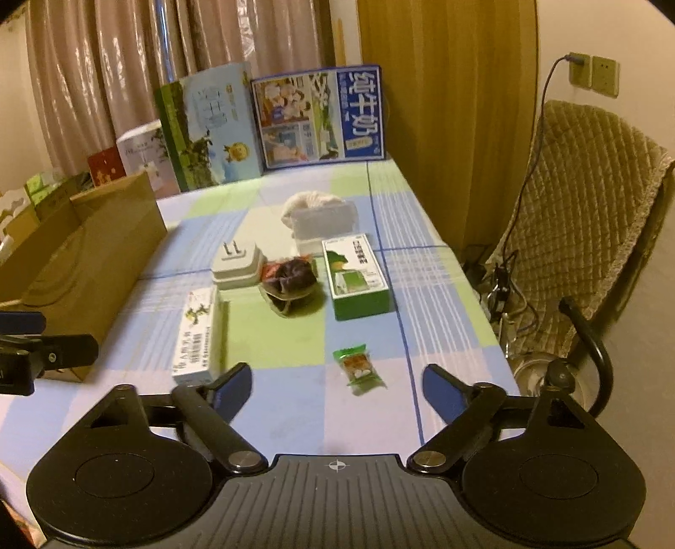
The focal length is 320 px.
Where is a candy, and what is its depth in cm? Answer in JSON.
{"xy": [358, 368], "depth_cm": 25.6}
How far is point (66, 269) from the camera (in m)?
0.26
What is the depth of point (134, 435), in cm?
5.5
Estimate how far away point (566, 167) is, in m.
0.54
